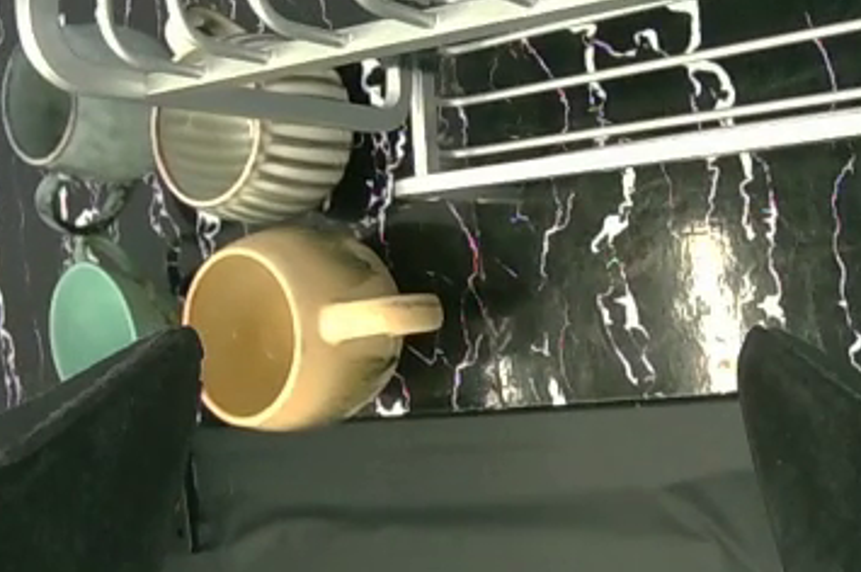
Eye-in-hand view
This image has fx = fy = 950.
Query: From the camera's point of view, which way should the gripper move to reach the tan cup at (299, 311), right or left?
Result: Left
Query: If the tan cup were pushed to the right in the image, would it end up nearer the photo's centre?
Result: Yes
